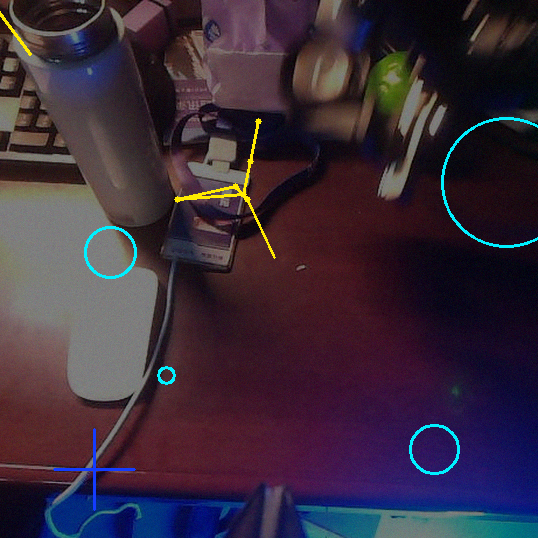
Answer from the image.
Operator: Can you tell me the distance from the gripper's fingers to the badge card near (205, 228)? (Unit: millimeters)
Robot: 400
